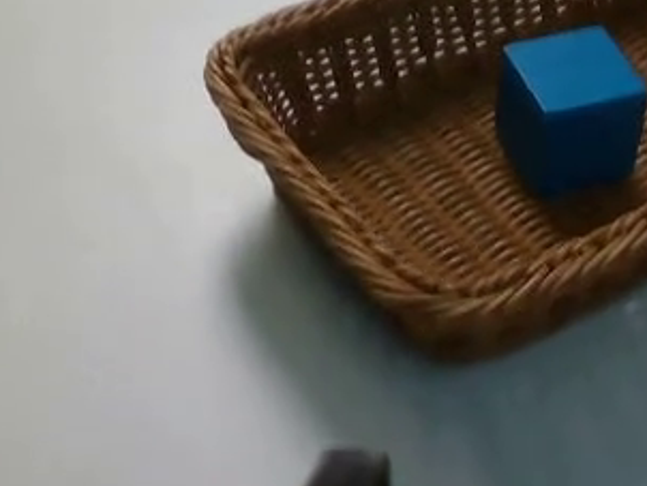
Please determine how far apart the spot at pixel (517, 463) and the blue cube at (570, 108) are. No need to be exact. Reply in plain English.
The 3D distance between the spot at pixel (517, 463) and the blue cube at (570, 108) comes to 153 mm.
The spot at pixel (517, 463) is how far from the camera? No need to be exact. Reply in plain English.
The distance between the lens and the spot at pixel (517, 463) is 508 mm.
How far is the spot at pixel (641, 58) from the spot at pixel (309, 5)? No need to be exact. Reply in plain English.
The actual distance between the spot at pixel (641, 58) and the spot at pixel (309, 5) is close to 182 mm.
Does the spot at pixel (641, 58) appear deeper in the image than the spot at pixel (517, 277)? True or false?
true
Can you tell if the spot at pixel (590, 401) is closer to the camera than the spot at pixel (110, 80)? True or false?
true
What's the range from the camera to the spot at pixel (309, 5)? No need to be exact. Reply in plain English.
Along the camera's viewing axis, the spot at pixel (309, 5) is 597 mm out.
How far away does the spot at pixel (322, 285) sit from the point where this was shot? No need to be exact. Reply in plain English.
The spot at pixel (322, 285) appears at a camera distance of 571 mm.
